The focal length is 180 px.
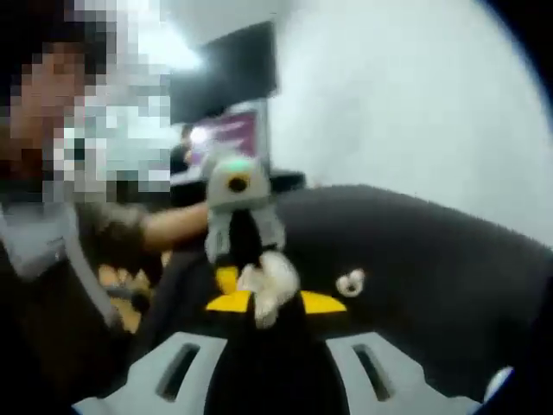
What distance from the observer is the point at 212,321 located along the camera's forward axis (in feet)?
0.224

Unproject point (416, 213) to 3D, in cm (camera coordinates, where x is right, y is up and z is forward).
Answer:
(33.6, -1.4, 35.0)

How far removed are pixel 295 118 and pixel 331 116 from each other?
0.512 m

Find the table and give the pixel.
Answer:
[449,276]

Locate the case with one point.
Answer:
[270,285]

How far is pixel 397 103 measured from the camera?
463 mm

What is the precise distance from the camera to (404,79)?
379 millimetres

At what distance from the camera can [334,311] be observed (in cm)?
8.1

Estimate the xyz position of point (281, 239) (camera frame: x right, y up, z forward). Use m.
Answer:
(0.004, -0.037, 0.211)

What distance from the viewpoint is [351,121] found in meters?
0.751

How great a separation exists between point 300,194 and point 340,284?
51.8cm

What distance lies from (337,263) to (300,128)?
1.262 m

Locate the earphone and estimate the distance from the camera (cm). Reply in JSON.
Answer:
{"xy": [350, 282], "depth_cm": 17.1}

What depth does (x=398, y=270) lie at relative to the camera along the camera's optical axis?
18.2 centimetres

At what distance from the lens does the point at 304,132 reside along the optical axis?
1232 millimetres

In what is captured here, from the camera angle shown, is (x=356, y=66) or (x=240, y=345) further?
(x=356, y=66)

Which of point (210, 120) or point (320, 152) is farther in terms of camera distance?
point (320, 152)

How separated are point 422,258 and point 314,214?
0.272 metres

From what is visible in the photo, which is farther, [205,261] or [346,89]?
[346,89]

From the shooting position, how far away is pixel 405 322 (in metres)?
0.108
